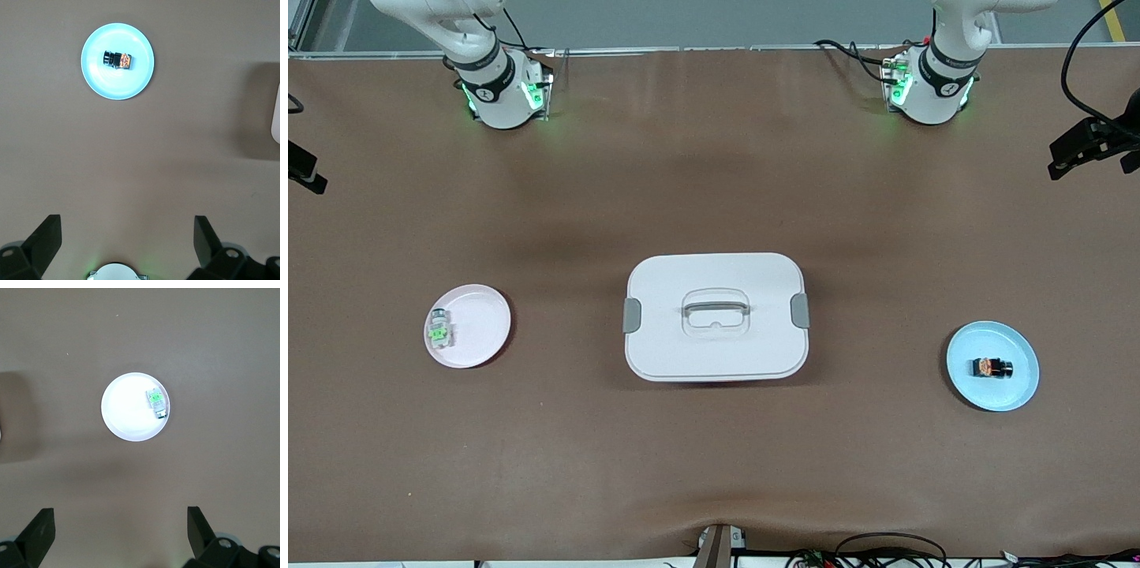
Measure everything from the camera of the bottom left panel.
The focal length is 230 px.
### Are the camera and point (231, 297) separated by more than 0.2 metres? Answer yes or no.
Yes

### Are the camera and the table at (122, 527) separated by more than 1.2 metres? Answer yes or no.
No

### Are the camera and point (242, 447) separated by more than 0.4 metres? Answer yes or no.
Yes

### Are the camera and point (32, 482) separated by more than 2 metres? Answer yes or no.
No

